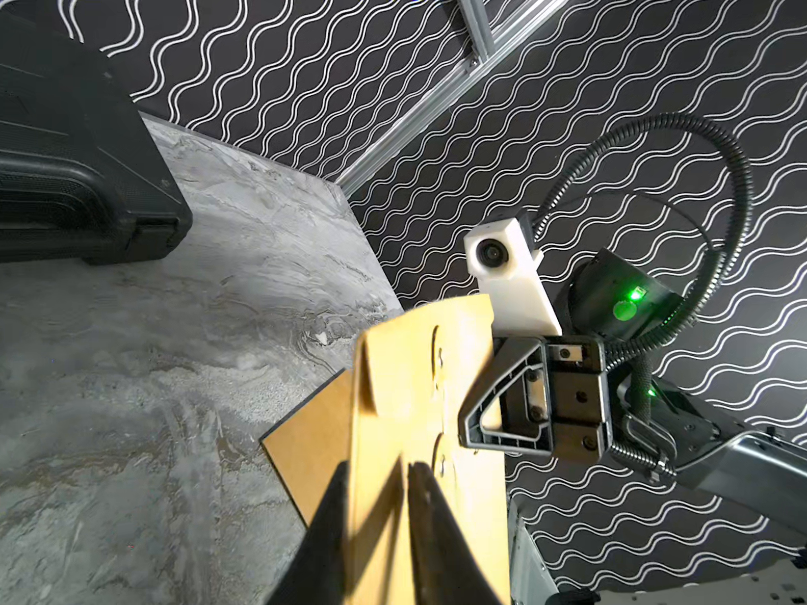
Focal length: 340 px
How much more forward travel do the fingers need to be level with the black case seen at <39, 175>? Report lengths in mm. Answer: 171 mm along the approach axis.
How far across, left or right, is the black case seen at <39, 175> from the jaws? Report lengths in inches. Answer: Something like 9.0 in left.
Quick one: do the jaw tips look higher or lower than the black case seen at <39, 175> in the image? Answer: In the image, the jaw tips appear lower than the black case seen at <39, 175>.
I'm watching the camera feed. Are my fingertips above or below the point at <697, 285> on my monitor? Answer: The fingertips appear below the point at <697, 285> in the 2D image.
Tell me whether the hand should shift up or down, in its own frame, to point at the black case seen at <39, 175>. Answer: It's up in the gripper's frame.
